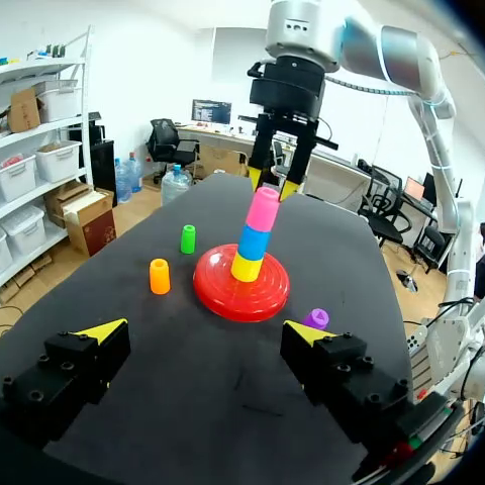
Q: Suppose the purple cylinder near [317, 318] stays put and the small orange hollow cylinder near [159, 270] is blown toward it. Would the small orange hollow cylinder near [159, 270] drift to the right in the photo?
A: Yes
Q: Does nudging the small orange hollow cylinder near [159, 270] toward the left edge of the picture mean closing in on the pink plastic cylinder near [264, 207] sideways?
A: No
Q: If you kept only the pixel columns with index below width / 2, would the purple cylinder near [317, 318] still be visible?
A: No
